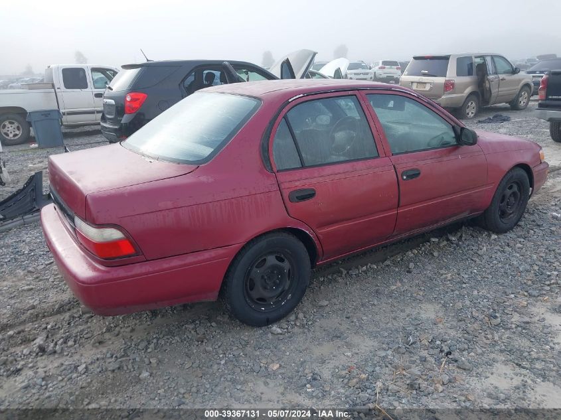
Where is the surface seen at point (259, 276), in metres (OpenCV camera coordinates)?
(-0.15, 0.45, 3.06)

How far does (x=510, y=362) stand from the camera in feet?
9.20

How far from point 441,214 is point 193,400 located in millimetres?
2619

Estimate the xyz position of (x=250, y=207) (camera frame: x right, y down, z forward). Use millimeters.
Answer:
(-191, -17, 2865)

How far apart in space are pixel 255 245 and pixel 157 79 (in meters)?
5.02

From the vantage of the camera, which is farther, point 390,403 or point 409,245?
point 409,245

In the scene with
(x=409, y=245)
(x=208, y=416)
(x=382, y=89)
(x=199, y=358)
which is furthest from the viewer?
(x=409, y=245)

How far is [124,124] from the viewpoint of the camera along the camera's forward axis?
6801 millimetres

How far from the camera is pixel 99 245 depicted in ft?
8.27

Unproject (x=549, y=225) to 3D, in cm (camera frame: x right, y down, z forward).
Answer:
(286, 16, 477)

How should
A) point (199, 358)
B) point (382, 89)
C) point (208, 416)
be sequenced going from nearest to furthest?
point (208, 416)
point (199, 358)
point (382, 89)

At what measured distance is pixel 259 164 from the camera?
9.70 feet

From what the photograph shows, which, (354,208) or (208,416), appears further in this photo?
(354,208)

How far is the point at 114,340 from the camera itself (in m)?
3.08

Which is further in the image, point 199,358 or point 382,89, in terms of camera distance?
point 382,89

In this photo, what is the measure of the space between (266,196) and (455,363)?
159 cm

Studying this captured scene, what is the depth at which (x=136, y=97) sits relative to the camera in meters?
6.88

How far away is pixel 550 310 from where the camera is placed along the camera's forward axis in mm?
3340

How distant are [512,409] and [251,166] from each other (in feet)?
6.76

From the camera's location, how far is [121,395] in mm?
2578

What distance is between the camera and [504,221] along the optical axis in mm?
4582

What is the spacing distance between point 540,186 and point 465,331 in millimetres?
2543

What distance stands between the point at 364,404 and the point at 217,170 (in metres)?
1.62
